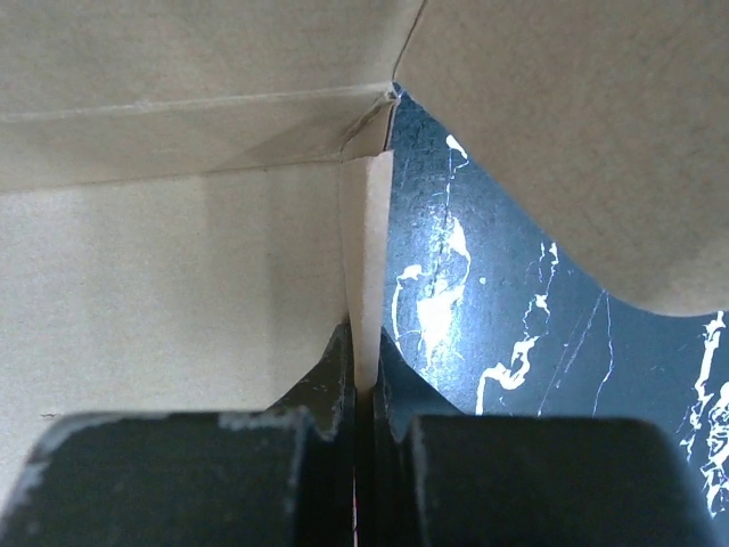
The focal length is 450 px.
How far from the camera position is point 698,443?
8.65 inches

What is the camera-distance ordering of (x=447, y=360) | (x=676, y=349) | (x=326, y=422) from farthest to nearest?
(x=676, y=349)
(x=447, y=360)
(x=326, y=422)

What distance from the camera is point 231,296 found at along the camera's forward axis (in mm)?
137

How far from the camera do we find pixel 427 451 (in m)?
0.03

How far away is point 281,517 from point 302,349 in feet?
0.39

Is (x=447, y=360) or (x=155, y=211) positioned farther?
(x=447, y=360)

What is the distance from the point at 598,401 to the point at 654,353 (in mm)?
34

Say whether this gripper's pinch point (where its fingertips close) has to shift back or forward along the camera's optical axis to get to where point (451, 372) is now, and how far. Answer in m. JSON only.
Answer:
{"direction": "forward", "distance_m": 0.020}

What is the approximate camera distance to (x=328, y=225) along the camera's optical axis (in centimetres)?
14.0

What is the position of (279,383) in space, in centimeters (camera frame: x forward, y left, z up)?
(14.7, 3.0, -3.5)

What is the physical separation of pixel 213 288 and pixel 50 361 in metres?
0.05

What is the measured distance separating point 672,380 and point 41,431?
0.25m

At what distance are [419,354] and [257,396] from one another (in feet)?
0.19

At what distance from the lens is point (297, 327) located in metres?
0.14

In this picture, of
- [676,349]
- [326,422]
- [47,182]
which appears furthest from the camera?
[676,349]

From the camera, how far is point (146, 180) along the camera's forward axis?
12.5 centimetres

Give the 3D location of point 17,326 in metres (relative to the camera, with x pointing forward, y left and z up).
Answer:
(0.123, 0.098, -0.013)

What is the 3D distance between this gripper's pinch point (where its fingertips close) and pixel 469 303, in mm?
43

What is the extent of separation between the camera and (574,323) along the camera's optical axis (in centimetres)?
18.1

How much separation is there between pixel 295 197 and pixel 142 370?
70 millimetres

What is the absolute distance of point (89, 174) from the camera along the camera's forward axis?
116 mm

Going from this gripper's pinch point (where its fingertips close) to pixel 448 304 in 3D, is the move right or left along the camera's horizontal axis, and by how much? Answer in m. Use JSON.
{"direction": "right", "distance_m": 0.031}

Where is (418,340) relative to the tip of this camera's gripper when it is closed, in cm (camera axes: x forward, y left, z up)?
(1.3, -2.0, -0.3)

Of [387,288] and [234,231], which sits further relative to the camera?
[387,288]

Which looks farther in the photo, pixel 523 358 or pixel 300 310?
pixel 523 358

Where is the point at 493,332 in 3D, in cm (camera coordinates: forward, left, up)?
(17.1, -4.8, -2.1)

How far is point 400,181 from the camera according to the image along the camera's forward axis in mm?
148
